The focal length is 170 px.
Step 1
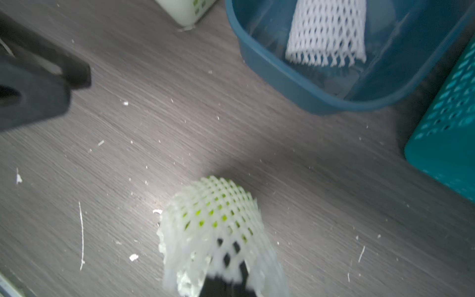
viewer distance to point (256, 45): 130 mm
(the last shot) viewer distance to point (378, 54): 176 mm
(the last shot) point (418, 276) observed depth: 164 mm
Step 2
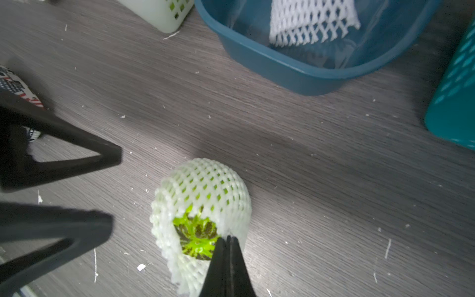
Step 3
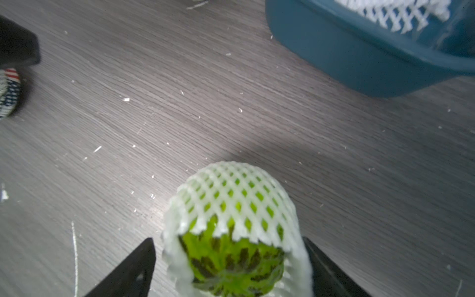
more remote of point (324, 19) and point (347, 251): point (347, 251)
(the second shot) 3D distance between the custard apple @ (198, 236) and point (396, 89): 204 mm
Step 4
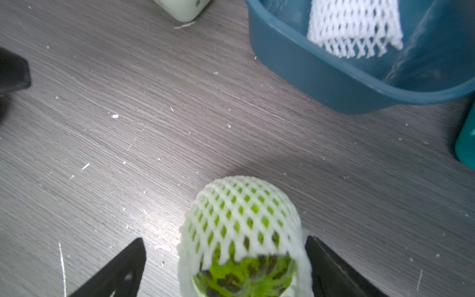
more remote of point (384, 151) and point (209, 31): point (209, 31)
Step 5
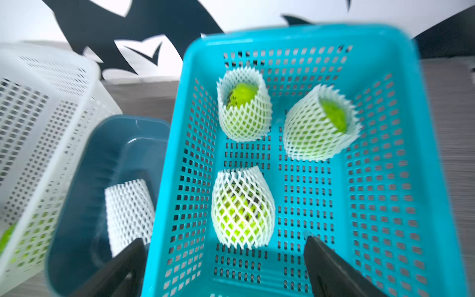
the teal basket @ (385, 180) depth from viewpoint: 184 mm
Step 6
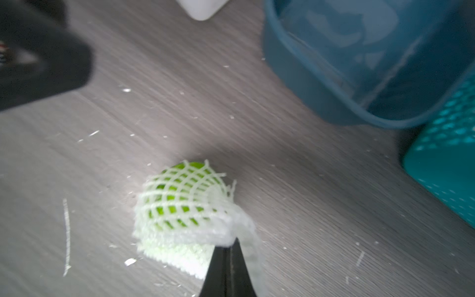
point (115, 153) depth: 185 mm
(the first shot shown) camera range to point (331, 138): 181 mm
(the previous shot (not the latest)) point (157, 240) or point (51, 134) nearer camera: point (157, 240)
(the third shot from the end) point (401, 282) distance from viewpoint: 138 mm
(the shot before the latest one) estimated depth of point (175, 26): 276 mm
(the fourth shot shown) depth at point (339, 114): 155 mm
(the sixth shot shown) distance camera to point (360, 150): 183 mm
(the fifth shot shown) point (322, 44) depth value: 208 mm
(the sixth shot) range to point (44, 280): 184 mm
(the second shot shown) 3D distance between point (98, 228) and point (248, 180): 128 mm
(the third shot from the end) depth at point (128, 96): 176 mm
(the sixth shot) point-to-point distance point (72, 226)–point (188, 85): 195 mm
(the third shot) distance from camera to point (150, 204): 162 mm
